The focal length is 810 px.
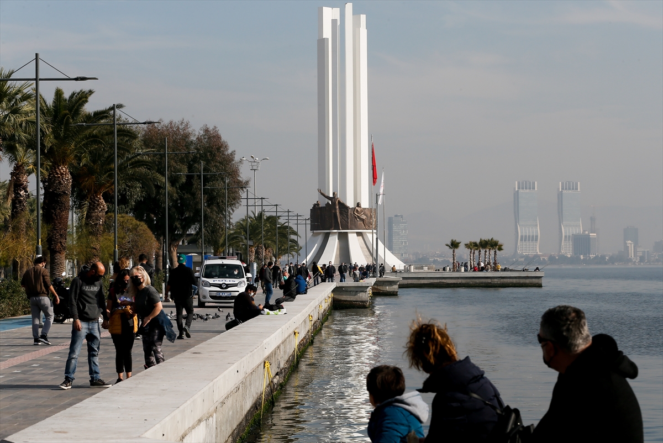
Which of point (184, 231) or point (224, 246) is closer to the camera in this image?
point (184, 231)

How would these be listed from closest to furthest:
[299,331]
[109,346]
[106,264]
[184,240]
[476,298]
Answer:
[109,346], [299,331], [106,264], [476,298], [184,240]

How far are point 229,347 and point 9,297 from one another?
14.9 meters

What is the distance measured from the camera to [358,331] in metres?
27.5

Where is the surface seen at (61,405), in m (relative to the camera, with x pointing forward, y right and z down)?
(8.88, -2.98, 2.03)

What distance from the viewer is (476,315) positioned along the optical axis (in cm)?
3903

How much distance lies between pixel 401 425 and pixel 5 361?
10.8m

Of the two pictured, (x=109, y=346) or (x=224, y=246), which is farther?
(x=224, y=246)

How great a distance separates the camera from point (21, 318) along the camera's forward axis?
2253 centimetres

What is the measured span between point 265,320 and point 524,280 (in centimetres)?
5939

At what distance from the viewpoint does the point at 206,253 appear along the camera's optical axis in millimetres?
60062

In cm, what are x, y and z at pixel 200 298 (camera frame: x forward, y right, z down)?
(2823, -458, 270)

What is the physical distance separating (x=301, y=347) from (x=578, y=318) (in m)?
16.5

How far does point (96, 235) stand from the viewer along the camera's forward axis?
35.3 m

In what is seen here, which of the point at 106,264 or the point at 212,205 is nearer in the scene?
the point at 106,264

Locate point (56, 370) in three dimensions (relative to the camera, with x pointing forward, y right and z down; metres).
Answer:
(11.88, -4.05, 2.20)

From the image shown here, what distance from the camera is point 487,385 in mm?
3705

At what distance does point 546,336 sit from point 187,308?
1386 centimetres

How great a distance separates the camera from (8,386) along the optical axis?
407 inches

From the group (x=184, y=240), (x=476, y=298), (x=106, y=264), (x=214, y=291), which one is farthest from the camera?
(x=184, y=240)

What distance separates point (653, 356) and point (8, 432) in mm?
20618

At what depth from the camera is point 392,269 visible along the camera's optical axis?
73.7 m

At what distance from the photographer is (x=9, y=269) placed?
7194 centimetres
